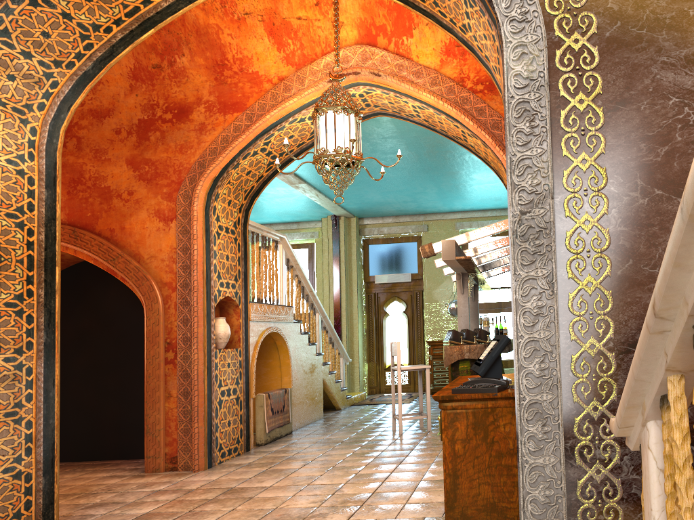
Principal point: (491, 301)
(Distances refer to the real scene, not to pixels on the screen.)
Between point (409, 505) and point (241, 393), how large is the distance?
3751mm

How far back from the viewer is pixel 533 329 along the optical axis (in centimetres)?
310

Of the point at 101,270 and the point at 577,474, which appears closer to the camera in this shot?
the point at 577,474

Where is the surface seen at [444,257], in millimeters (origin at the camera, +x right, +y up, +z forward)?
(-534, 556, 7339)

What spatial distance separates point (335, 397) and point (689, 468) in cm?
1022

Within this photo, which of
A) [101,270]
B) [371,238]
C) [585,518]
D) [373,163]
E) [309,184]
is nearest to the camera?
[585,518]

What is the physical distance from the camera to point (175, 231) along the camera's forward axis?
6.69 meters

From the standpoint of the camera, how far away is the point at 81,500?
544 centimetres

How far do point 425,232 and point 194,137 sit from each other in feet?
26.0

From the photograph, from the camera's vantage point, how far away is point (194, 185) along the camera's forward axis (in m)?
6.67

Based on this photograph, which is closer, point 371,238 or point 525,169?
point 525,169

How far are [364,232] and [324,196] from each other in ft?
8.33

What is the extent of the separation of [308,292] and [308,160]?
227cm

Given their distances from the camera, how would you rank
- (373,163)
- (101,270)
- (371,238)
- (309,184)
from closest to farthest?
(101,270) → (373,163) → (309,184) → (371,238)

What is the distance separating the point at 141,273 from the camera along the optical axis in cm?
665

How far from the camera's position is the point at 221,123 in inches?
265

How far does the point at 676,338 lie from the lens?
61.6 inches

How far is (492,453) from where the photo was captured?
3.25m

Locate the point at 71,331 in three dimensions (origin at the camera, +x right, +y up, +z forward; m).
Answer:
(-5.41, -0.39, 7.54)

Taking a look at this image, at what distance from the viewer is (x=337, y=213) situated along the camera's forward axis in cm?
1364

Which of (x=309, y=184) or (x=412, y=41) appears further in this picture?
(x=309, y=184)

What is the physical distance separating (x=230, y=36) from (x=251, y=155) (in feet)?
4.31

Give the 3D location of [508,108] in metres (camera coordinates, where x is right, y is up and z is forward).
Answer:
(0.10, 1.06, 3.17)
